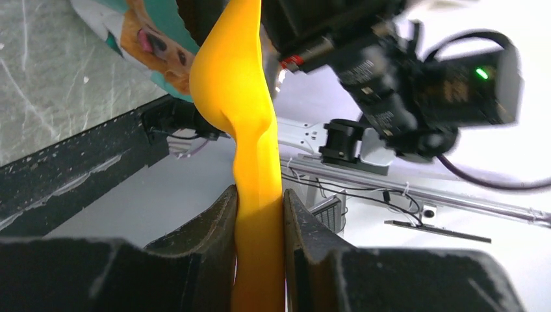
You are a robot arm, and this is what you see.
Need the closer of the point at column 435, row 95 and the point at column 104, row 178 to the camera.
point at column 435, row 95

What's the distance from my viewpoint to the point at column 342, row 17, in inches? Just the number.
7.7

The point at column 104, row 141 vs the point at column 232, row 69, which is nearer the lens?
point at column 232, row 69

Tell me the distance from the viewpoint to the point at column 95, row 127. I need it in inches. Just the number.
18.1

